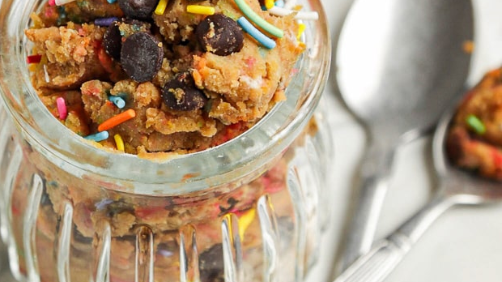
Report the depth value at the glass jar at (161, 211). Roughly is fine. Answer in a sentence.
The depth of the glass jar at (161, 211) is 14in.
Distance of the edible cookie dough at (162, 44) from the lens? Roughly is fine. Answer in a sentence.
The edible cookie dough at (162, 44) is at a depth of 14in.
